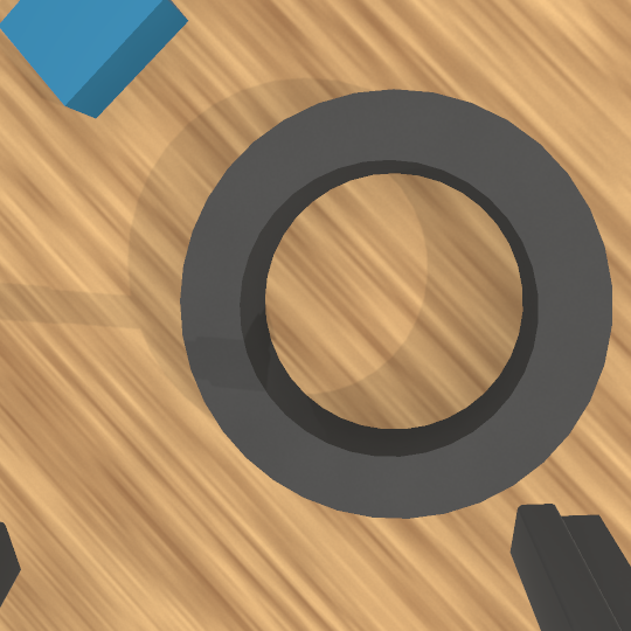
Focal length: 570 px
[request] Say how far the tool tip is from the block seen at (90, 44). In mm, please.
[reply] I estimate 141mm.
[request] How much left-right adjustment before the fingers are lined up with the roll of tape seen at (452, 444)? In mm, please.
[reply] Around 44mm right.
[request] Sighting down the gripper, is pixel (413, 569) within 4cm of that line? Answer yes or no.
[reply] no
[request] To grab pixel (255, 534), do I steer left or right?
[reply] That's left.
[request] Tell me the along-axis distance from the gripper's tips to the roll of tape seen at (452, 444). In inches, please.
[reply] 1.7in along the approach axis.
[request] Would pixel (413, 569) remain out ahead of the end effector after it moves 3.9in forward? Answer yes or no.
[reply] no
